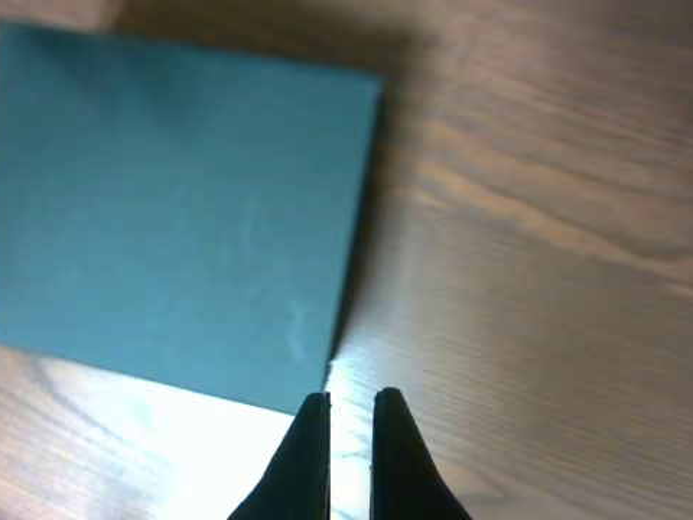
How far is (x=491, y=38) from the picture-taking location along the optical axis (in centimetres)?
29.0

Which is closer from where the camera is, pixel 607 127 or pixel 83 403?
pixel 607 127

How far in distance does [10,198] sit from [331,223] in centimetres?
17.7

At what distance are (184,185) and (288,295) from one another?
0.255 feet

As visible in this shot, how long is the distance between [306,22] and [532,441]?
0.322 meters

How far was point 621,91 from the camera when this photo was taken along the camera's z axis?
289 mm

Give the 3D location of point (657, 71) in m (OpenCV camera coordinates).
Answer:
(0.186, -0.113, 0.285)

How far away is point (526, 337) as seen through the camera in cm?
32.2

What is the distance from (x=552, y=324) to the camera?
1.044ft

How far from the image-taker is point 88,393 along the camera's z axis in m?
0.359

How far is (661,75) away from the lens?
0.286 meters

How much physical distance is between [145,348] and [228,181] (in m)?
0.104

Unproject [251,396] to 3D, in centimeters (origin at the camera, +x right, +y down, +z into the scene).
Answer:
(-5.2, 7.4, 25.3)

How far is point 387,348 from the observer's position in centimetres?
33.2

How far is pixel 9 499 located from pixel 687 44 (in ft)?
1.968

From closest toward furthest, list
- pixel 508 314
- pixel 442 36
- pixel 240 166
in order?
pixel 240 166, pixel 442 36, pixel 508 314

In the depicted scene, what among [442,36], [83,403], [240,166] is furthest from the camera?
[83,403]

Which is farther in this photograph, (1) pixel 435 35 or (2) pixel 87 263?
(1) pixel 435 35

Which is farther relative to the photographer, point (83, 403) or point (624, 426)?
point (83, 403)

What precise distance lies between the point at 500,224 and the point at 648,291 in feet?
0.343

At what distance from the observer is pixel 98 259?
0.812 ft

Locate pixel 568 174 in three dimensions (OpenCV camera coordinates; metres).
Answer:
(0.140, -0.054, 0.300)

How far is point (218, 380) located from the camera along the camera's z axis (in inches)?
9.97
